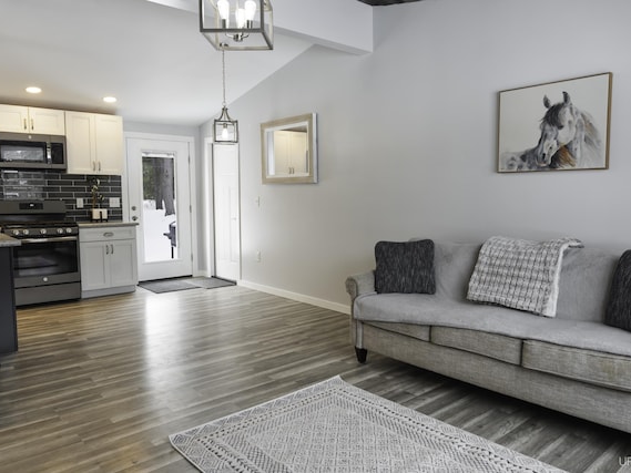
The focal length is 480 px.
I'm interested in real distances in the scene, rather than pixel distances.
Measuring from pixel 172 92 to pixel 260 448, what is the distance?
180 inches

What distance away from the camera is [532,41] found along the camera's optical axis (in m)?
3.30

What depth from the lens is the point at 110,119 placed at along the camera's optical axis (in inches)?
234

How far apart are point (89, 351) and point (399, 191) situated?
2909mm

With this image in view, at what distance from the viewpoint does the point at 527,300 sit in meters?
2.82

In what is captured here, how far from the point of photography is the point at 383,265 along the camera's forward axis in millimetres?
3546

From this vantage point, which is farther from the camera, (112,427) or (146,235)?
(146,235)

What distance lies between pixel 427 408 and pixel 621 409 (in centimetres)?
98

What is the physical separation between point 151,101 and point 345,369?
13.9 feet

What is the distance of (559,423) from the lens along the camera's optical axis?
2.51 metres

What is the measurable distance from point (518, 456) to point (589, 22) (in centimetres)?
268

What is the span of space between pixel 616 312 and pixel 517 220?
1108 mm

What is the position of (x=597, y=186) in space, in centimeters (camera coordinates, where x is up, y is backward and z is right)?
(32, -303, 182)

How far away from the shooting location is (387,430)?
2.46 meters

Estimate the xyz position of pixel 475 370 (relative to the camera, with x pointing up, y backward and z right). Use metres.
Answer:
(-0.78, -2.74, 0.93)

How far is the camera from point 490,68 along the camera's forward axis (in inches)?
140

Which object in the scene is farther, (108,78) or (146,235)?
(146,235)

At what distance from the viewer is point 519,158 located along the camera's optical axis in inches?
134

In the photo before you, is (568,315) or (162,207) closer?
(568,315)

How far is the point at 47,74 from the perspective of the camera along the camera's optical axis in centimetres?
494

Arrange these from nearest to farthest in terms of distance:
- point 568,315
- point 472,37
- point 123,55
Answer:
point 568,315, point 472,37, point 123,55

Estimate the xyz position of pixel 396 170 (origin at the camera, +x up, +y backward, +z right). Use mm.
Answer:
(603, -4294, 735)

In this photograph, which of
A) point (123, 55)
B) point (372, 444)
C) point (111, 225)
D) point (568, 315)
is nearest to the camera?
point (372, 444)
